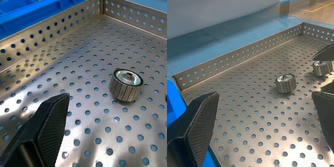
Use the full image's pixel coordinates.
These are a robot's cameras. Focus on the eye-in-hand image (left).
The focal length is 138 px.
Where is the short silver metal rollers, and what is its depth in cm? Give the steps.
Pixel: (125, 86)
Edge pixels: (110, 81), (140, 90)
Apparent size = sqrt((140 - 110)^2 + (90 - 81)^2) = 31 px
Physical size: about 3.6 cm
Distance from the camera = focal length * physical size / apparent size = 138 * 3.6 / 31 = 16.0 cm
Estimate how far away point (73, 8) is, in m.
0.24
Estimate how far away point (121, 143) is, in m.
0.14
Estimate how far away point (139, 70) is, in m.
0.20
